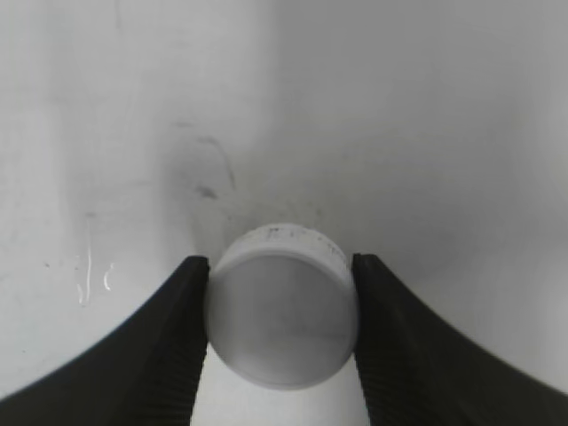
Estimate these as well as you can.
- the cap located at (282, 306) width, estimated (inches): 1.4
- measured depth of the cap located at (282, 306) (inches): 4.2
